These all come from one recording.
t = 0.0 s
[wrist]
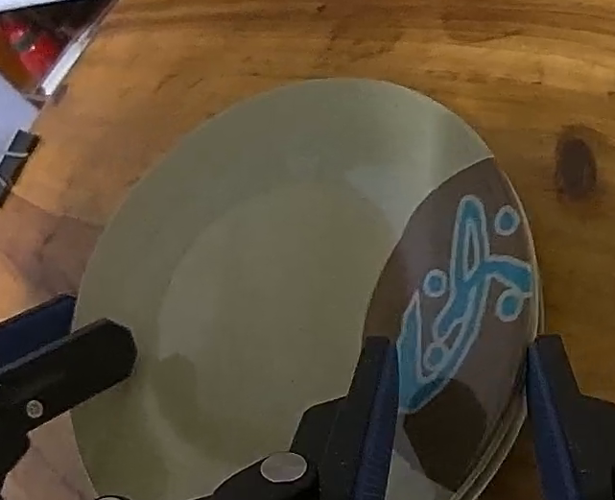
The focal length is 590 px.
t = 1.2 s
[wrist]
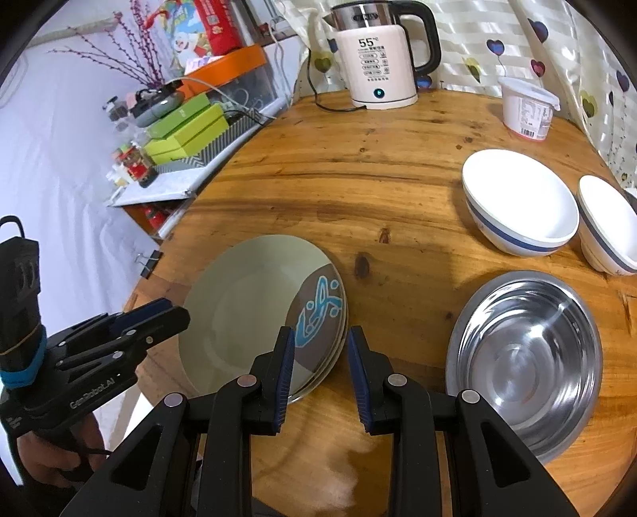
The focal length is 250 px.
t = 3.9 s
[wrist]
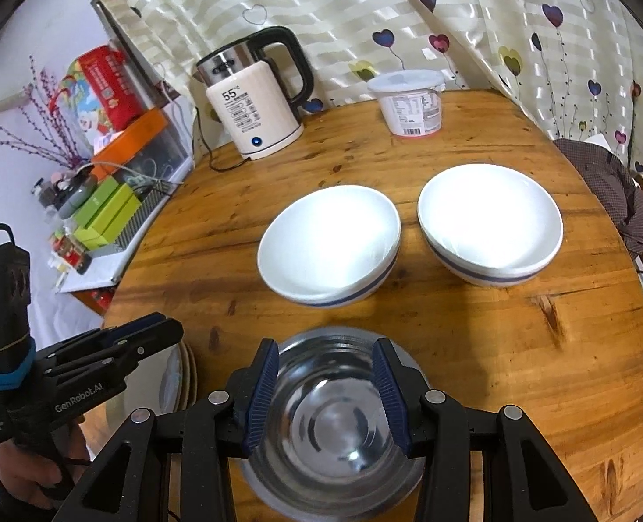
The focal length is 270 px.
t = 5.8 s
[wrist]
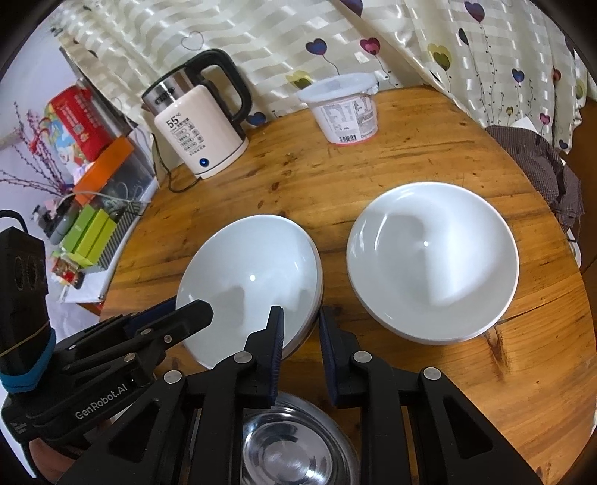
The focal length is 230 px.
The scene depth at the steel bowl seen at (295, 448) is 0.129 m.
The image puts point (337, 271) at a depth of 0.205 m.
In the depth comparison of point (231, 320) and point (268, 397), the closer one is point (268, 397).
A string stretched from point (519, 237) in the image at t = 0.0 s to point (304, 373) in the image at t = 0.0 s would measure 0.065 m.
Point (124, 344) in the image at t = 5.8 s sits 0.089 m from the camera.
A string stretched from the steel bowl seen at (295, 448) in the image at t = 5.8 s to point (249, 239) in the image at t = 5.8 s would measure 0.170 m.
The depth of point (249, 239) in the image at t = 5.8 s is 0.177 m.
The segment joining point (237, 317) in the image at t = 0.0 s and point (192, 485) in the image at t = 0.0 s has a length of 0.050 m.
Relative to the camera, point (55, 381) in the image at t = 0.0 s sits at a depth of 0.152 m.
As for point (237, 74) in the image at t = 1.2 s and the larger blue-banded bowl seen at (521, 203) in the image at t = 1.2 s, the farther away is point (237, 74) in the image at t = 1.2 s.
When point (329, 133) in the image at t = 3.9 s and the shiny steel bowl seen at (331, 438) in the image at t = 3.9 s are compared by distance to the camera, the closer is the shiny steel bowl seen at (331, 438) in the image at t = 3.9 s.
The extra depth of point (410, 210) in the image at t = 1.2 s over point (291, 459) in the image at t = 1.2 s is 0.093 m.
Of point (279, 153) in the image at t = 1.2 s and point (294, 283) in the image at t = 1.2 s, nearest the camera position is point (294, 283) in the image at t = 1.2 s.
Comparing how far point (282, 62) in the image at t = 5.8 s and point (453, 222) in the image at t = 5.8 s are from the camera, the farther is point (282, 62) in the image at t = 5.8 s.
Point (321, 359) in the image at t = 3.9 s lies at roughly 0.177 m from the camera.
